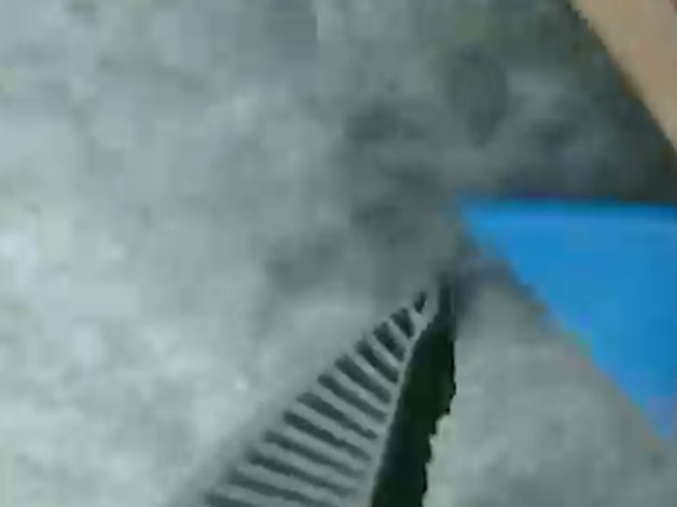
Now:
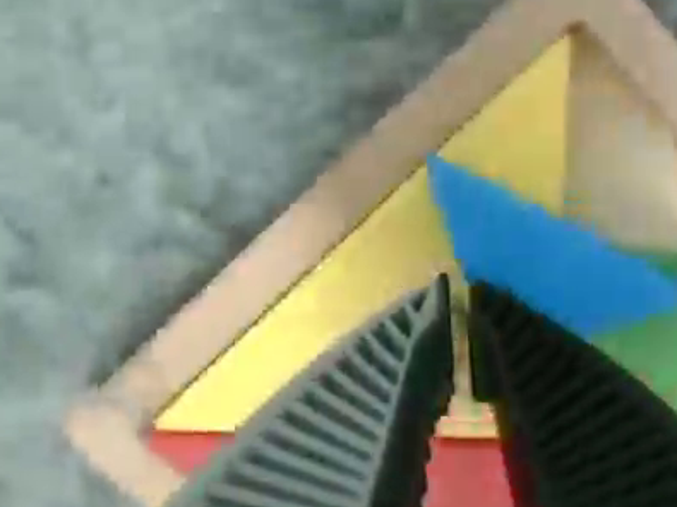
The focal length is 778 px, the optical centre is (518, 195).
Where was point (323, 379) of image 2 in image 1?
on the gripper
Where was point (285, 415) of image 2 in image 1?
on the gripper
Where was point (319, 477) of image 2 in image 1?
on the gripper
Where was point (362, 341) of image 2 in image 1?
on the gripper
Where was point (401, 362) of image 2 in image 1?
on the gripper
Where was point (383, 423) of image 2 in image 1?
on the gripper
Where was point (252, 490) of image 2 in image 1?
on the gripper
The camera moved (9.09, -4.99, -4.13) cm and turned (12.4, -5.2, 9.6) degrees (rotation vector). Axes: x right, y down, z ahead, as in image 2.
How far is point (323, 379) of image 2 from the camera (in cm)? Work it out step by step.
Same point in image 1: it moves with the camera, so can't triangulate
Depth ≈ 9.9 cm
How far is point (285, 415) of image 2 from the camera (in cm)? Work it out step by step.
Same point in image 1: it moves with the camera, so can't triangulate
Depth ≈ 9.3 cm
